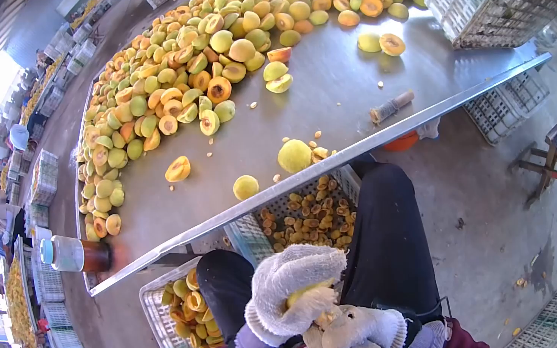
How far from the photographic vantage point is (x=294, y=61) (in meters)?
0.547

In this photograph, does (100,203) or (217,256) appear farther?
(100,203)

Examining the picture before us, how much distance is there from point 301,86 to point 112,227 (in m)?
0.659

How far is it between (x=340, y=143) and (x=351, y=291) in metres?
0.288

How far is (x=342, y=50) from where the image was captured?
518 mm

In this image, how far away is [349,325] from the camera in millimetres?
179

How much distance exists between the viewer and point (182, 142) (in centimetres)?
57.6

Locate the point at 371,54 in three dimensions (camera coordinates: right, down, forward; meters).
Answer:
(0.222, -0.302, 0.489)

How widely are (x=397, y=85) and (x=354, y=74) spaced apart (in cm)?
10.4

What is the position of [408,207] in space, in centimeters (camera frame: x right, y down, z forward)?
(21.2, 5.3, 33.4)

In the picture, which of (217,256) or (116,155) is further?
(116,155)

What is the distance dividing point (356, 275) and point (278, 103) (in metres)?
0.400

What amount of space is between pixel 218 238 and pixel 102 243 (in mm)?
472

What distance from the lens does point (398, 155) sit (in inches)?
31.38

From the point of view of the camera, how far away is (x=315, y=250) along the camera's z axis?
8.37 inches

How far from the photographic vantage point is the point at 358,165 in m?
0.545

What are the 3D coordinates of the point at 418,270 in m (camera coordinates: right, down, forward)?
(0.225, 0.155, 0.304)

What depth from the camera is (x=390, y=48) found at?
443mm

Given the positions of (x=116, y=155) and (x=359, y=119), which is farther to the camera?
(x=116, y=155)

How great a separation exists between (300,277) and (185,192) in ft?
1.406

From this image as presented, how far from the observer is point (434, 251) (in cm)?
64.9
